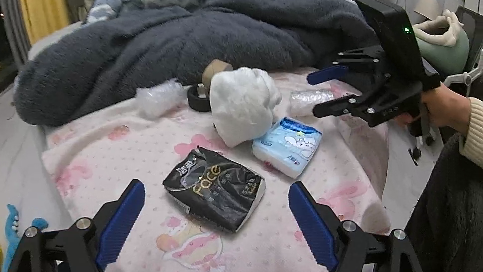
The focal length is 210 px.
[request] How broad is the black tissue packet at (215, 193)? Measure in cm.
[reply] 7.5 cm
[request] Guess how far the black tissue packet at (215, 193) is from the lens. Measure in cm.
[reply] 15.5 cm
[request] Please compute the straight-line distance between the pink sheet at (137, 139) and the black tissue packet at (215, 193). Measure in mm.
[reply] 118 mm
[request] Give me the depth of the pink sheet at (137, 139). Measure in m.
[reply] 0.222 m
